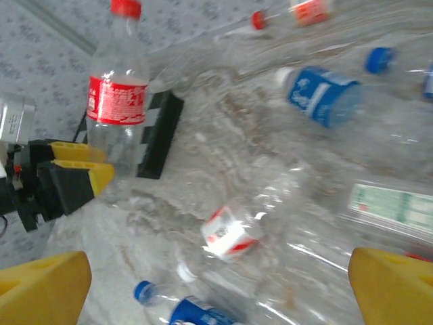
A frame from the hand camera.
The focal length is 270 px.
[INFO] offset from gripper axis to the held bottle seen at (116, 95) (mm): 107 to the left; 18 up
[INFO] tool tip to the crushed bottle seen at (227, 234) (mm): 228
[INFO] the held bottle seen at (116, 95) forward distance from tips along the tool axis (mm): 214
